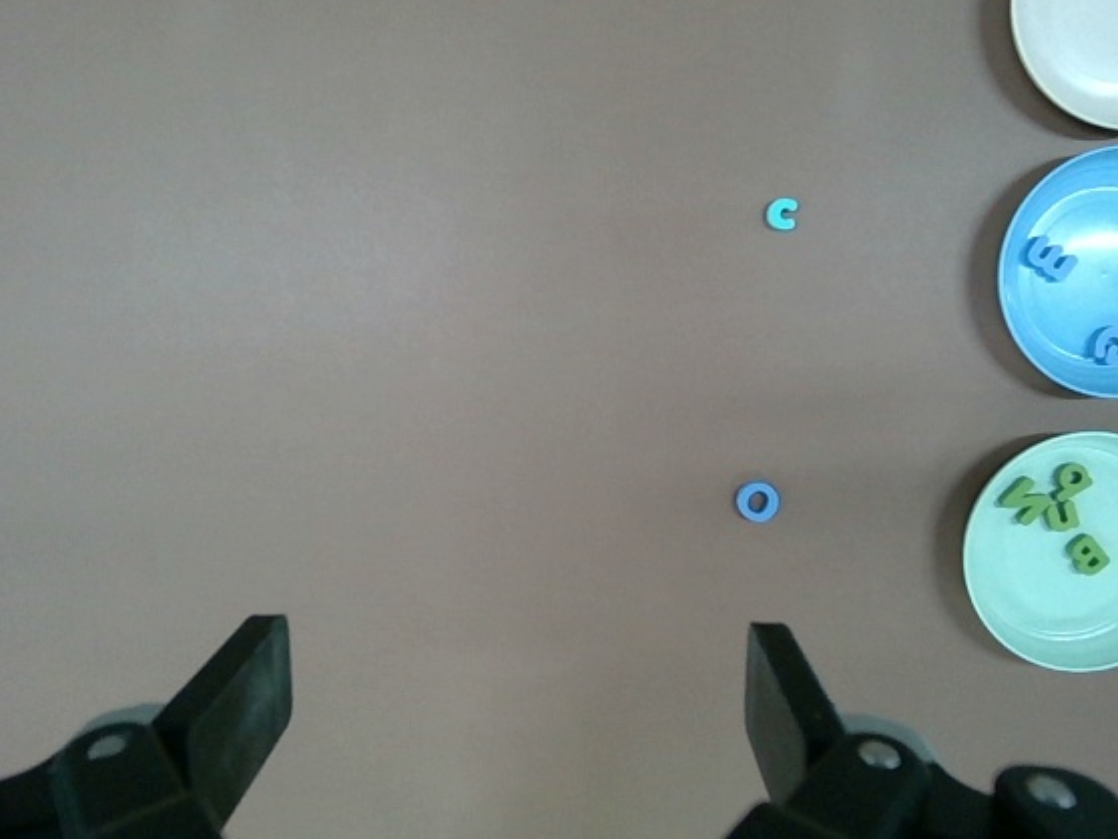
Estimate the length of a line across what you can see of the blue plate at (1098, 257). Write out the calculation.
Actual size ≈ 19.5 cm
Opposite edges: (1101, 149), (1101, 396)
Size in the image = 396 − 149 = 247 px
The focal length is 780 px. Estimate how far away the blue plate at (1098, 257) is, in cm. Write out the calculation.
Distance = focal length × actual size / size in the image = 780 × 19.5 / 247 = 61.6 cm
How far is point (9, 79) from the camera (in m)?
0.619
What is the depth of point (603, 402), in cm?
63.9
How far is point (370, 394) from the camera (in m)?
0.639
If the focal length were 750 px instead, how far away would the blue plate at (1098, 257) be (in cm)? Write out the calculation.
Distance = focal length × actual size / size in the image = 750 × 19.5 / 247 = 59.2 cm
